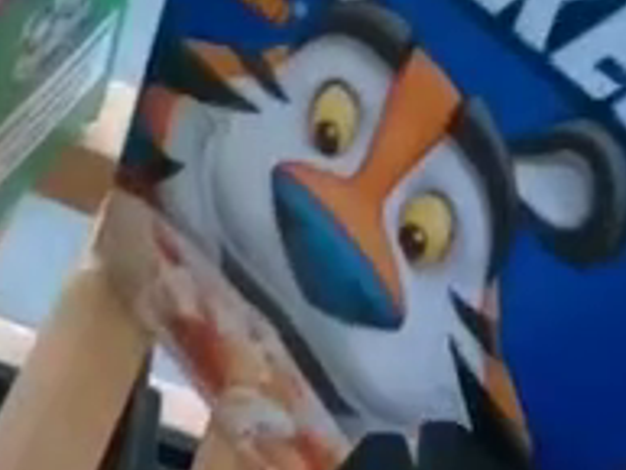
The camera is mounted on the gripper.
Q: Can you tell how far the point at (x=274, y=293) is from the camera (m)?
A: 0.12 m
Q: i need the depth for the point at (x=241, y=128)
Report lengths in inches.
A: 4 in
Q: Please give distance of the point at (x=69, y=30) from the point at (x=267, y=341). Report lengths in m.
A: 0.05 m
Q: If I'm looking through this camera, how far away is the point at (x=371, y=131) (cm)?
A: 10 cm
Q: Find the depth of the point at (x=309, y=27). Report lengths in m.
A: 0.10 m
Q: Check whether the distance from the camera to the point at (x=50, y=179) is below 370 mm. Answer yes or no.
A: yes
